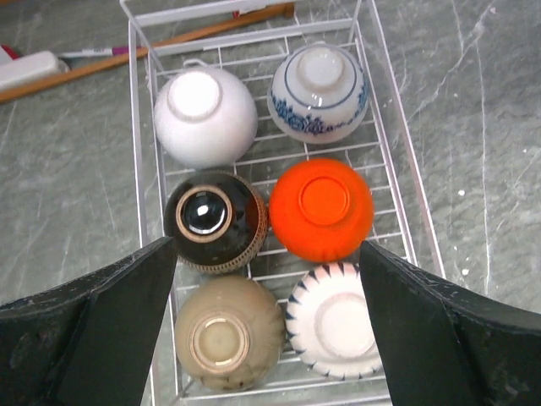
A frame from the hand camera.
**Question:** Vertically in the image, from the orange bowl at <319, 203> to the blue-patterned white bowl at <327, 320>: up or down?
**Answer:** down

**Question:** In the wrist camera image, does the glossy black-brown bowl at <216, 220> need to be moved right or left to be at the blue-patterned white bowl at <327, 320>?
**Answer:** right

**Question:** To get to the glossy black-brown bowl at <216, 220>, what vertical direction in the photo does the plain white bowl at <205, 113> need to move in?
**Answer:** down

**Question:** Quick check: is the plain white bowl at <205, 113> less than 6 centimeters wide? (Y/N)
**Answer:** N

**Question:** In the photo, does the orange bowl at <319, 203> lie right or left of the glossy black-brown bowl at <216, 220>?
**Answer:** right

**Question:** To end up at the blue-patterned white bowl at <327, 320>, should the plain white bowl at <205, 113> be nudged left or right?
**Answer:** right

